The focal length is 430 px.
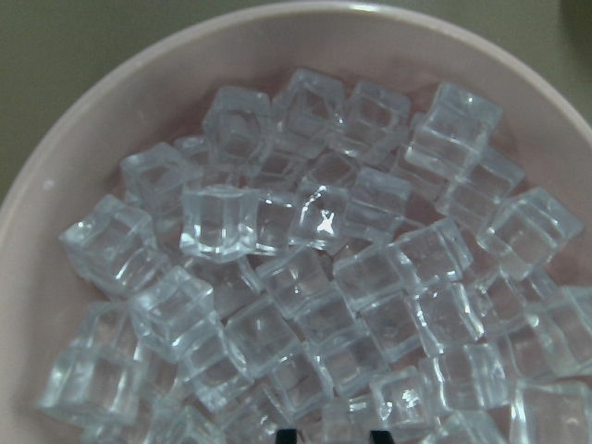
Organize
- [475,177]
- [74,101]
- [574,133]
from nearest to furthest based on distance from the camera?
[574,133] < [475,177] < [74,101]

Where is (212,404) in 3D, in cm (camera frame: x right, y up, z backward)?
(-3.3, -7.1, -16.5)

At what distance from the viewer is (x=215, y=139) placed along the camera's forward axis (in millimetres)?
152

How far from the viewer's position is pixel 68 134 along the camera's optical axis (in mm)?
127

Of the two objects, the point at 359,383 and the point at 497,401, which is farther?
the point at 359,383

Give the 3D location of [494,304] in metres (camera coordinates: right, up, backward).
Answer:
(0.073, -0.031, -0.158)

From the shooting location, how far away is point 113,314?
0.494 feet

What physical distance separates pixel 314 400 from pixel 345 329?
0.031 meters

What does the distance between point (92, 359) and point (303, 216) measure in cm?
8.9

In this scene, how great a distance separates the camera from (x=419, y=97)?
0.153 metres

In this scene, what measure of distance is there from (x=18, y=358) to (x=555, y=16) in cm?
28.8

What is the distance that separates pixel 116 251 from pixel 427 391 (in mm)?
124

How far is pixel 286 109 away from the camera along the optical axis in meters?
0.154

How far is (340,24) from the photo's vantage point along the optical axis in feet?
0.430

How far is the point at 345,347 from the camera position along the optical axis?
0.173 meters

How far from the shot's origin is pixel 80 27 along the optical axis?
209 millimetres

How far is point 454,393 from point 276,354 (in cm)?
6.9

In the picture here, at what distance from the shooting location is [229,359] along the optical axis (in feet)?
0.543

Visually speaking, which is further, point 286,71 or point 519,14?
point 519,14

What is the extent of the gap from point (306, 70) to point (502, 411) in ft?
0.458

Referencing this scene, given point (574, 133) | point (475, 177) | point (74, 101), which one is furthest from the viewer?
point (74, 101)

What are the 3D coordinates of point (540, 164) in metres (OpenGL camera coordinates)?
(0.085, 0.020, -0.148)

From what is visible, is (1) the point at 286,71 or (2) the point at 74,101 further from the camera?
(2) the point at 74,101
